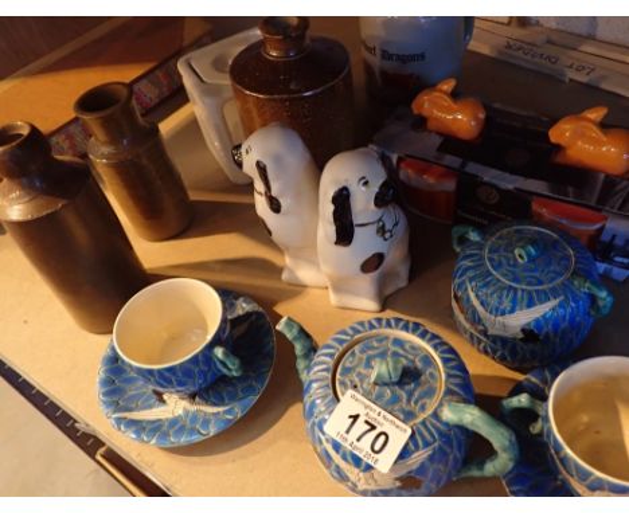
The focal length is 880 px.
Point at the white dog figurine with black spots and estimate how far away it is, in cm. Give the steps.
Location: (360, 231)
Edge pixels: (352, 151), (368, 310)
Apparent size = sqrt((368 - 352)^2 + (310 - 151)^2) = 160 px
True size: about 11.2 cm
Distance = focal length * true size / apparent size = 880 * 11.2 / 160 = 61.6 cm
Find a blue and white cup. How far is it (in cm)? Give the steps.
Location: (176, 336)
Edge pixels: (124, 306), (241, 372)
Apparent size = sqrt((241 - 124)^2 + (372 - 306)^2) = 134 px
True size: about 9.7 cm
Distance = focal length * true size / apparent size = 880 * 9.7 / 134 = 63.7 cm
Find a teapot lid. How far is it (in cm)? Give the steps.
Location: (391, 369)
Edge pixels: (338, 335), (442, 394)
Apparent size = sqrt((442 - 338)^2 + (394 - 335)^2) = 120 px
True size: about 7.4 cm
Distance = focal length * true size / apparent size = 880 * 7.4 / 120 = 54.3 cm
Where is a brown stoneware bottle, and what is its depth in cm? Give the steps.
Location: (133, 163)
Edge pixels: (94, 87), (172, 235)
Apparent size = sqrt((172 - 94)^2 + (235 - 87)^2) = 167 px
True size: about 13.0 cm
Distance = focal length * true size / apparent size = 880 * 13.0 / 167 = 68.5 cm
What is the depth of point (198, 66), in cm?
75.0
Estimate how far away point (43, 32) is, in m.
0.89
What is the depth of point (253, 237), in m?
0.75
